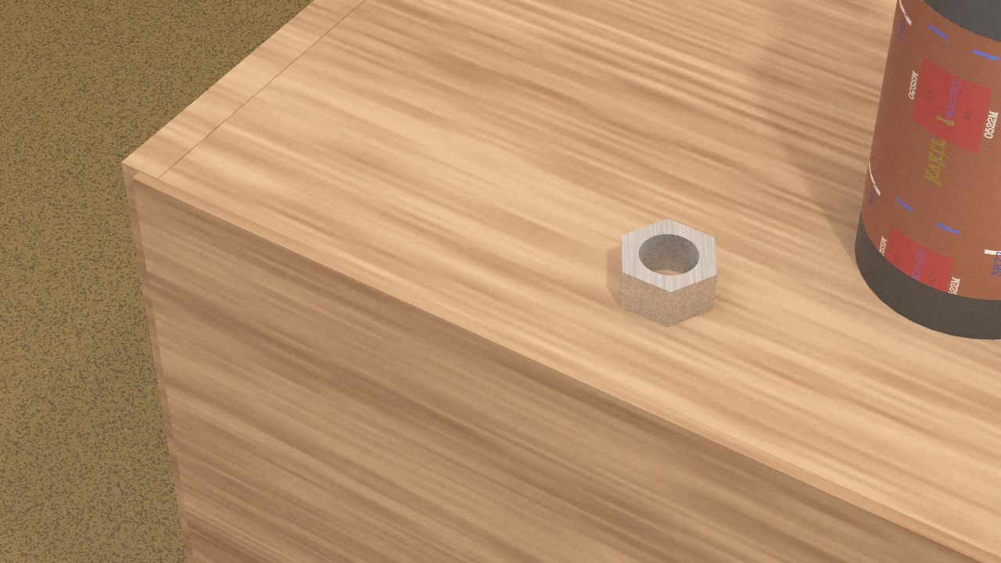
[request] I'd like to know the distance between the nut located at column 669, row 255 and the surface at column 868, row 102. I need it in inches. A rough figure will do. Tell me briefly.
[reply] Around 4 inches.
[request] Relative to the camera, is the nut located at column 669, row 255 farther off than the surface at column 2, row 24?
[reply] nope
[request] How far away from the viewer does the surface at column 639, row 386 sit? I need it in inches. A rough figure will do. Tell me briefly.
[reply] Somewhere near 21 inches.
